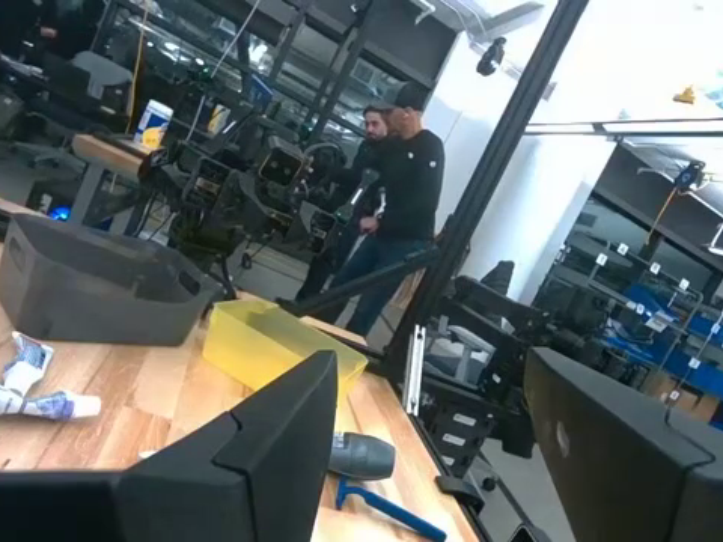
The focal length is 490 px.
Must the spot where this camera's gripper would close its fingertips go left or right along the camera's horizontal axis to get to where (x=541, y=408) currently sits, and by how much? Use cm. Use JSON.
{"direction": "right", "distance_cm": 1.9}

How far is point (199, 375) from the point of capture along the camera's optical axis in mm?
566

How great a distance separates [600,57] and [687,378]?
312.6 cm

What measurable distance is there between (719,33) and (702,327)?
280.6 cm

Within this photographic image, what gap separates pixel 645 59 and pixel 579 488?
3887mm

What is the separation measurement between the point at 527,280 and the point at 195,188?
409.5 centimetres

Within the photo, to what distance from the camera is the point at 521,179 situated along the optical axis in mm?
4296

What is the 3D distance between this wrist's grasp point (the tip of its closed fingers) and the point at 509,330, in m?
0.880

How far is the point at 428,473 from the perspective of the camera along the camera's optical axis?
0.578 m

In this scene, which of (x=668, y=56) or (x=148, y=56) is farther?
(x=148, y=56)

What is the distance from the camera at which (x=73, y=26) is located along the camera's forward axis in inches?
157.72

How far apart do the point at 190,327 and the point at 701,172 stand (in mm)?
4915

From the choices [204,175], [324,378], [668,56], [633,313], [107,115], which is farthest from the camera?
[633,313]

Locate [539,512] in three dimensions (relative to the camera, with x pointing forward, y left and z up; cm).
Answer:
(256.4, -97.0, -131.5)

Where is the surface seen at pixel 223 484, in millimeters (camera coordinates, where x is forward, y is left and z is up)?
(53, 15, -23)

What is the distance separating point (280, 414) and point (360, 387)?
69.4cm

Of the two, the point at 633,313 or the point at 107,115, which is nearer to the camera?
the point at 107,115

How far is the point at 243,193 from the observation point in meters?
0.557

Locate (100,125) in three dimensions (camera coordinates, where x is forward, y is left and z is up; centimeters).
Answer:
(406.0, 210.0, 117.1)

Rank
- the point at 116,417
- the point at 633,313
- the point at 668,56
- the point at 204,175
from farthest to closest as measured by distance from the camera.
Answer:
the point at 633,313, the point at 668,56, the point at 204,175, the point at 116,417

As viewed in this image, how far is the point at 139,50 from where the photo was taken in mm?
4209

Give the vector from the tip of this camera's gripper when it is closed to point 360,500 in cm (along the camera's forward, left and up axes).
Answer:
(35.9, 1.8, -20.2)

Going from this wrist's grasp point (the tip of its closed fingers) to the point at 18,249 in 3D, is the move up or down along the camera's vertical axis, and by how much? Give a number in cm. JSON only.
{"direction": "up", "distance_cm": 4.2}

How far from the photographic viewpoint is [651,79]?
3.227 meters

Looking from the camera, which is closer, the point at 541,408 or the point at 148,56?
the point at 541,408

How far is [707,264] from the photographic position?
4459 mm

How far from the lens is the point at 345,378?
62.3 centimetres
